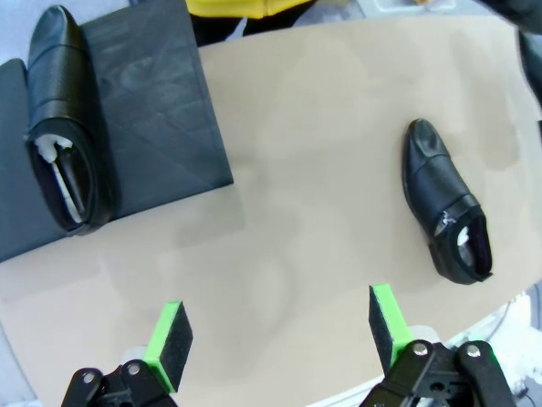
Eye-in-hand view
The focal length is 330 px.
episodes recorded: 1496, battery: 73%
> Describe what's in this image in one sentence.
Two black dress shoes sit on a beige table, one of them on a flat black surface at the left, with two green-and-black gripper fingers in the foreground.
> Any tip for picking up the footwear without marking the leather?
Grip gently, avoid scuffing it
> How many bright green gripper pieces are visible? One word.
Two
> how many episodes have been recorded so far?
1496 episodes
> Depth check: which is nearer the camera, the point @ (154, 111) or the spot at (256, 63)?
The point @ (154, 111)
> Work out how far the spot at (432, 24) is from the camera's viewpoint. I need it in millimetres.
515 mm
